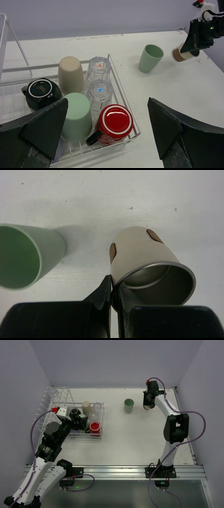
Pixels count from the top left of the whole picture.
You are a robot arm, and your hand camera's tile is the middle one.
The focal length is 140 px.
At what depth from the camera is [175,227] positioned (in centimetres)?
24.3

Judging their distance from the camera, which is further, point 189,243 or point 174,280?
point 189,243

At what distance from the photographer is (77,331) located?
0.099ft

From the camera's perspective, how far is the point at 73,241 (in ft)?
0.833

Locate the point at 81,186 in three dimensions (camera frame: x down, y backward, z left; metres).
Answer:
(-0.119, -0.233, 0.056)

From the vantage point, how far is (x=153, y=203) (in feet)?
0.770

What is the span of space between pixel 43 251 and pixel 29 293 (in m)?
0.177

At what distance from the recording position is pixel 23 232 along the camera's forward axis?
0.480 ft

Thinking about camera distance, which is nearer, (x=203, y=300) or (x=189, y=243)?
(x=189, y=243)

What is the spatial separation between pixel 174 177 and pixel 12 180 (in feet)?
0.899

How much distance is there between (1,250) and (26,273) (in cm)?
4.3

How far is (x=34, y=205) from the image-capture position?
0.242 metres

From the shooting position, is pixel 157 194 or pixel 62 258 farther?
pixel 62 258

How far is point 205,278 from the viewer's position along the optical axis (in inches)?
10.31

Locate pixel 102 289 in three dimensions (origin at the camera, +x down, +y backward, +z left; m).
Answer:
(0.023, -0.096, 0.009)

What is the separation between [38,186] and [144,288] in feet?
0.793

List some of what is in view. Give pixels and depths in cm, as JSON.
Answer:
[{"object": "upright mint green cup", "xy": [24, 257], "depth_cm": 21.5}]

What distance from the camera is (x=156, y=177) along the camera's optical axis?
0.226 meters
